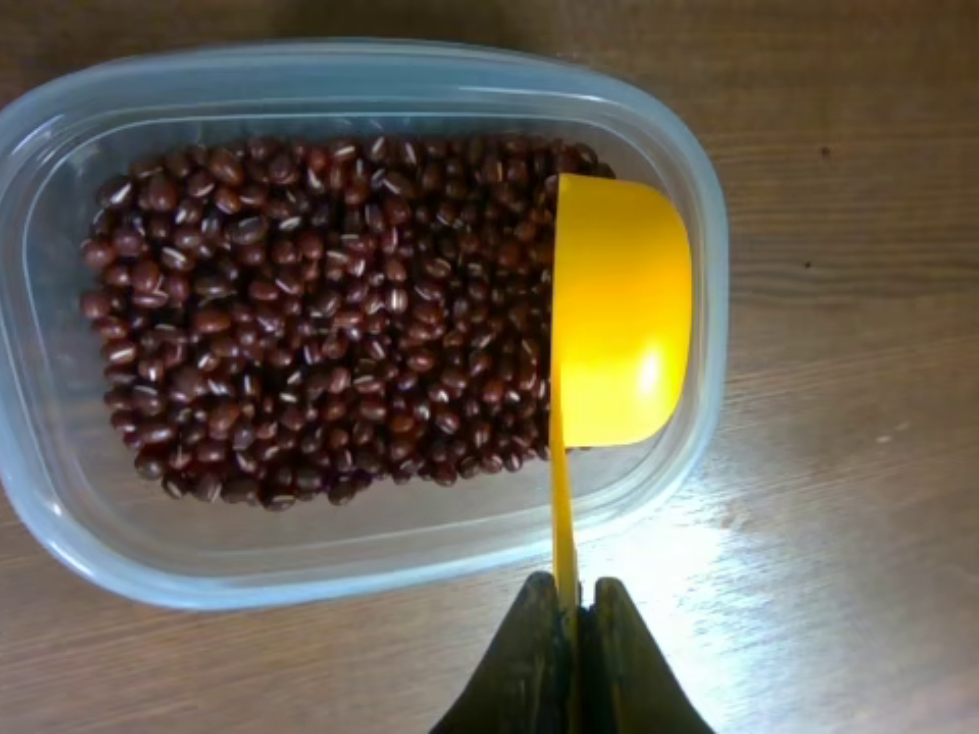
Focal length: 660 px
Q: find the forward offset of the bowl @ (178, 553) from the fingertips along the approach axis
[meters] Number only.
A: 0.096
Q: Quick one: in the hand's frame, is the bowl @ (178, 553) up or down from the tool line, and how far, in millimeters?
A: down: 73
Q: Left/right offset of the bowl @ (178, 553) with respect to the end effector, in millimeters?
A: left: 132
